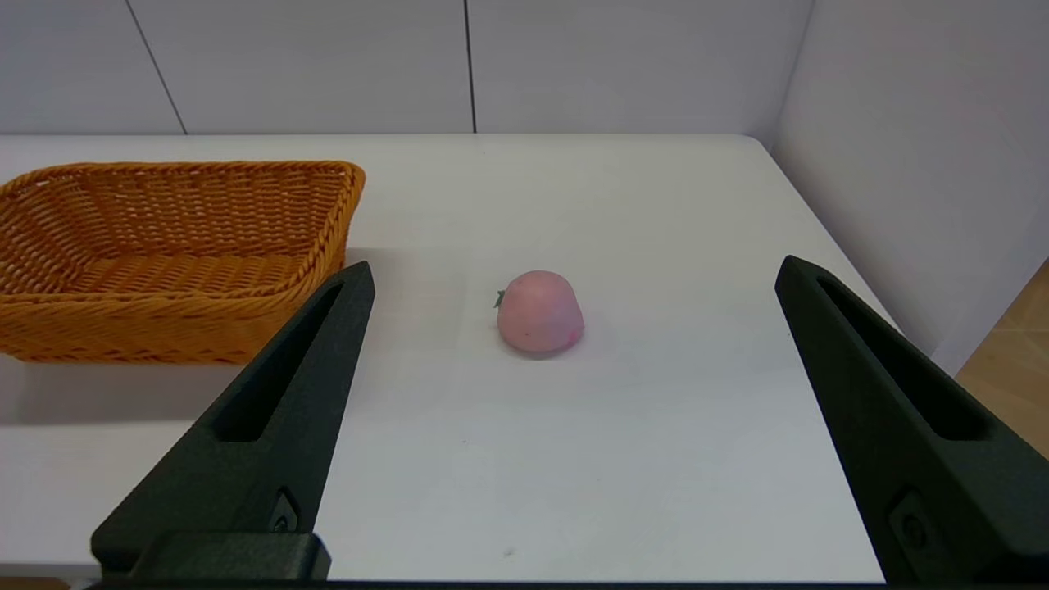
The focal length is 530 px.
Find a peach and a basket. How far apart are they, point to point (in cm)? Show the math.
Peach: pixel (540, 311), depth: about 35.3 cm
Basket: pixel (173, 247), depth: about 47.8 cm
Offset in the image plane: about 33.5 cm
Depth offset = 47.8 - 35.3 = 12.5 cm
Distance = sqrt(offset in the image plane^2 + depth offset^2) = sqrt(33.5^2 + 12.5^2) = 35.8 cm
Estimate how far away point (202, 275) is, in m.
0.456
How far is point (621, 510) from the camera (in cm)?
29.1
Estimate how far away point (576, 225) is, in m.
0.522
